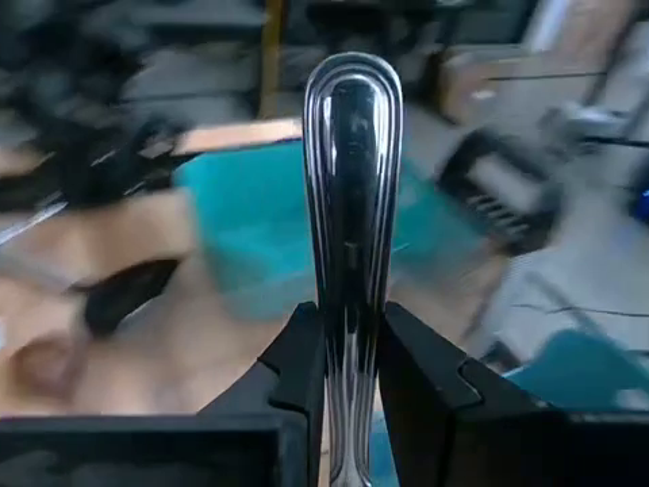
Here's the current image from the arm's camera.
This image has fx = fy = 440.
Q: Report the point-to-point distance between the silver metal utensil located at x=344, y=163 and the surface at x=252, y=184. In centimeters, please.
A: approximately 49.3 cm
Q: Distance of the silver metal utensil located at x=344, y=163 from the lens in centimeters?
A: approximately 9.5 cm
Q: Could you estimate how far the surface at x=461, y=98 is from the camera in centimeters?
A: approximately 308.4 cm
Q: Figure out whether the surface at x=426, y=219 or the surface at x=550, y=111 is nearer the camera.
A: the surface at x=426, y=219
